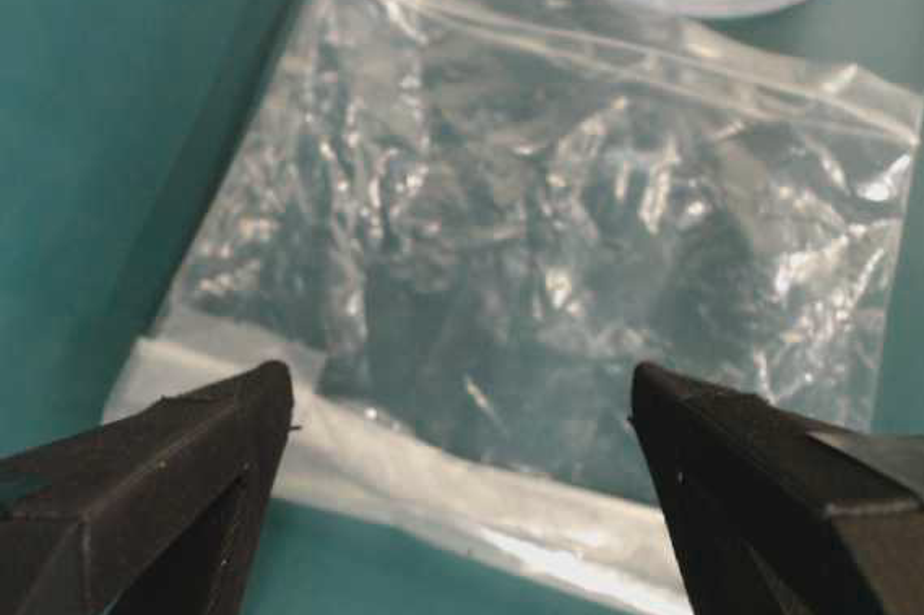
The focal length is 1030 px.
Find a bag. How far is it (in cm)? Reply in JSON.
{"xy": [552, 227], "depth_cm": 37.0}
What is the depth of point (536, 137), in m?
0.384
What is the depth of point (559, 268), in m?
0.365
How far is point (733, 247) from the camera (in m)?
0.374
